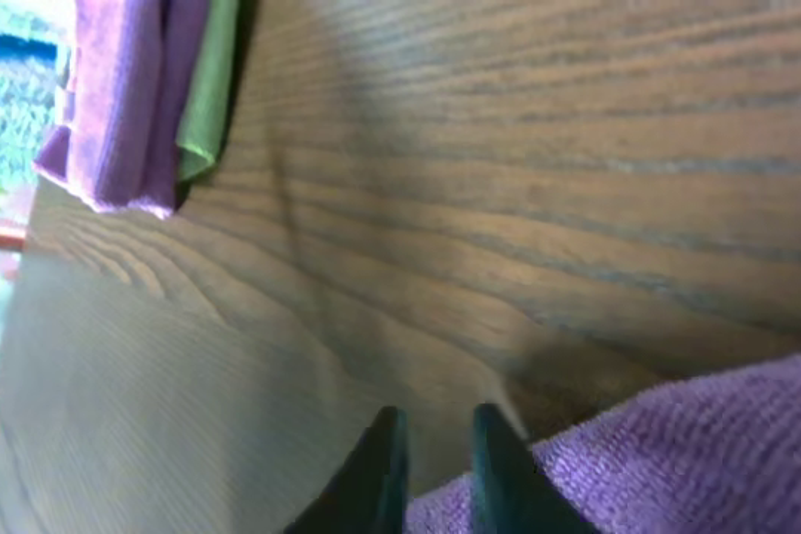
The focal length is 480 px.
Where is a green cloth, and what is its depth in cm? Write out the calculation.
Location: (202, 128)
Edge pixels: (190, 87), (229, 93)
Span in the image = sqrt((229 - 190)^2 + (93 - 87)^2) = 39 px
Actual span: about 1.8 cm
Depth = focal length * actual span / span in the image = 480 * 1.8 / 39 = 22.2 cm
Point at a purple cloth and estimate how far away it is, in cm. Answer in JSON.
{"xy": [766, 447], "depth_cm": 6.6}
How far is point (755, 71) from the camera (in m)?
0.088
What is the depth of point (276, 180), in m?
0.199
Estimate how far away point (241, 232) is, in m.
0.212
